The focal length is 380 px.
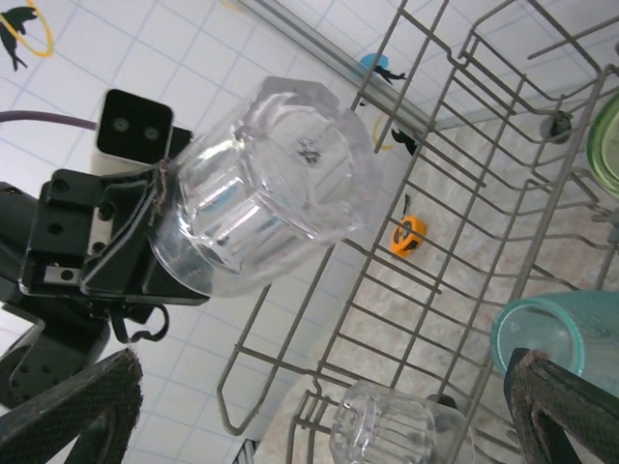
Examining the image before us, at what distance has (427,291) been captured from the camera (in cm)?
50.6

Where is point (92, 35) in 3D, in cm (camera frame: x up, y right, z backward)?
(31.3, -35.0, -59.3)

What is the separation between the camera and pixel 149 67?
0.623 m

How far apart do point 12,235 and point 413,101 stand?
67.3 cm

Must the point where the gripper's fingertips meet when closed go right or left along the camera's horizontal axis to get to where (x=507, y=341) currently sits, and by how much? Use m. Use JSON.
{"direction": "right", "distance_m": 0.113}

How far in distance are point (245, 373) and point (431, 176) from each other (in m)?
0.510

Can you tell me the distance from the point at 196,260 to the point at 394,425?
0.728 feet

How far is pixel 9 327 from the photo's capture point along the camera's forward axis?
586 millimetres

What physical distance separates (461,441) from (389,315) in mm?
268

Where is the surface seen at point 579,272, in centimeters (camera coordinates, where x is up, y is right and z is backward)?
(-3.6, 24.1, -33.9)

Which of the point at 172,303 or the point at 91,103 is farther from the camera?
the point at 91,103

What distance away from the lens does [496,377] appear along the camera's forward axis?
35.9cm

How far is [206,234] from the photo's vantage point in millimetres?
146

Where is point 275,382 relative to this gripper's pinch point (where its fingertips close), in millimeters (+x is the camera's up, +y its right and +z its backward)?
(-265, -78, -659)

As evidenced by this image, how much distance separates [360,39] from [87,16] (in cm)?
43.5

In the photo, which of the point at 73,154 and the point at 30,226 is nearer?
the point at 30,226

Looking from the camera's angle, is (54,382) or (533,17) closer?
(54,382)

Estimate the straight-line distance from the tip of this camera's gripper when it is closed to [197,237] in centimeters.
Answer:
8.0

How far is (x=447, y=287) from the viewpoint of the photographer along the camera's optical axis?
48.0cm

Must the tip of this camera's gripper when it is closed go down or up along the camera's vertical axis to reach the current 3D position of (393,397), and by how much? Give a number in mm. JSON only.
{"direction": "down", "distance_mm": 99}

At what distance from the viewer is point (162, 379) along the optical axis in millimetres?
696

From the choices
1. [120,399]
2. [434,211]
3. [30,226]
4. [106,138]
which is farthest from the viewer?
[434,211]

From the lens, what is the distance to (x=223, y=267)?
0.153 metres

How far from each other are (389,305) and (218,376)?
376 mm

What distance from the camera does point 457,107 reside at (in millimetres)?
665

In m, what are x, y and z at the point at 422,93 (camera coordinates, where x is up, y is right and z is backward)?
(0.254, 0.199, -0.688)

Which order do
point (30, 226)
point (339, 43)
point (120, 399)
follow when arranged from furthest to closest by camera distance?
point (339, 43)
point (30, 226)
point (120, 399)
